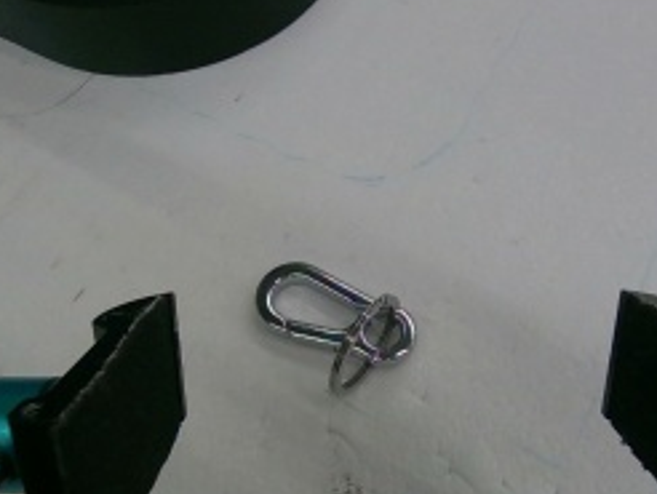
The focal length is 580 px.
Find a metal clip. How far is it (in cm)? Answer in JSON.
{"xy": [383, 351], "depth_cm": 16.1}
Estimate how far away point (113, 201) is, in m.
0.192
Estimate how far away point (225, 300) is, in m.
0.176
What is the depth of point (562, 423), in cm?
15.6
